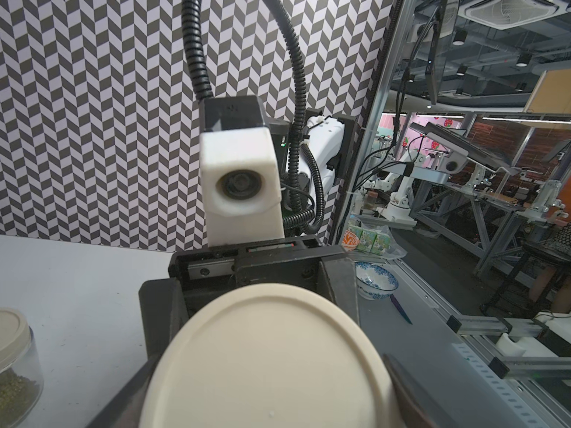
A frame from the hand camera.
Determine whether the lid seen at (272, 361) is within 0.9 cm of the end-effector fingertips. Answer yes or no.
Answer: No
